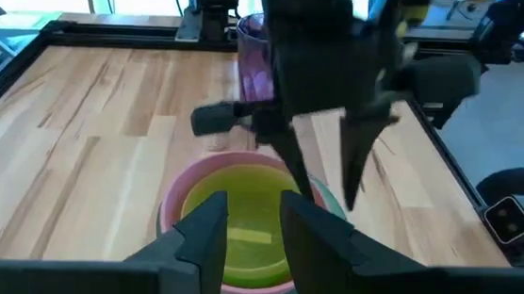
* **the pink bowl at (x=174, y=189) left/right of gripper:** left
* **Camera frame vertical offset sign from the tool axis for the lime-green bowl at (x=247, y=206):** down
* **the pink bowl at (x=174, y=189) depth along approach from the gripper tips:** 16.2 cm
* **end effector advance needed to reach the lime-green bowl at (x=247, y=206):** 18.8 cm
